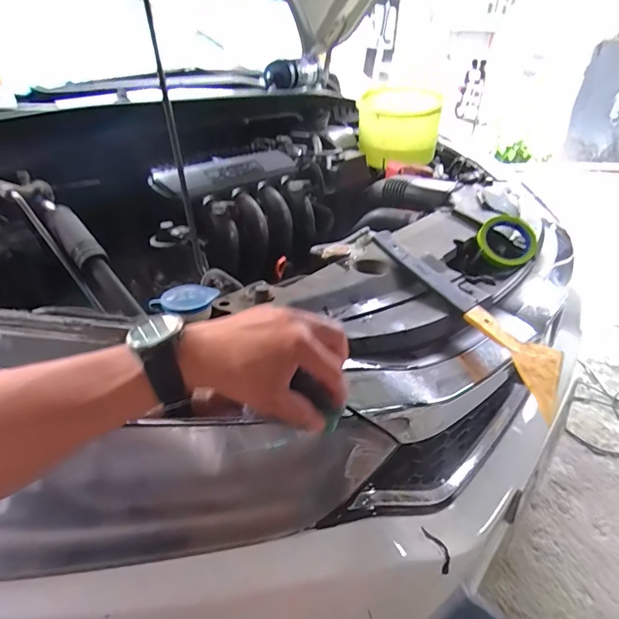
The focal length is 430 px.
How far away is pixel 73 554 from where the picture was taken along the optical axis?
15.67 inches

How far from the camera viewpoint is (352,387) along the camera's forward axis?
456 millimetres

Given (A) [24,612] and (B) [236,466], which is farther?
(B) [236,466]

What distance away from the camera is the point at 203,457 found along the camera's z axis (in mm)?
470

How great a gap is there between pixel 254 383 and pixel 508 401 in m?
0.546

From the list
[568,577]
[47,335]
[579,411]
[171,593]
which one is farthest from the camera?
[579,411]

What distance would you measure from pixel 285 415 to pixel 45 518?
0.837 feet

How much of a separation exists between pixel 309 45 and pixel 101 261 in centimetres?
129.5

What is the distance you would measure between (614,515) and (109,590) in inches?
52.27

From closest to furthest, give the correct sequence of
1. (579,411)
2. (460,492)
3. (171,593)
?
(171,593) < (460,492) < (579,411)

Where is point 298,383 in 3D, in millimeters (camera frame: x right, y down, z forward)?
(-10, 66, 389)

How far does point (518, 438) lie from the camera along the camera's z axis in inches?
27.90

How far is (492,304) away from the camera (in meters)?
0.644

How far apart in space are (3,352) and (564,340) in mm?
1001

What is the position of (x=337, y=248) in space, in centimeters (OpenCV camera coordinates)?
(4.4, -9.5, 67.9)

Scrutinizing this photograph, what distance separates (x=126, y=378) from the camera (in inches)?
13.37

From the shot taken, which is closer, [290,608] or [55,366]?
[55,366]

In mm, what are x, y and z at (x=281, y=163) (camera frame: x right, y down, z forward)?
(-61, -312, 926)

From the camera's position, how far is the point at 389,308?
556mm

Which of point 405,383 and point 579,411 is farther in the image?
point 579,411

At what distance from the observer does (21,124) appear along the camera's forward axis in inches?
28.20

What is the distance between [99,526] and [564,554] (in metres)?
1.166

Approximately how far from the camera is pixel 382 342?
516mm
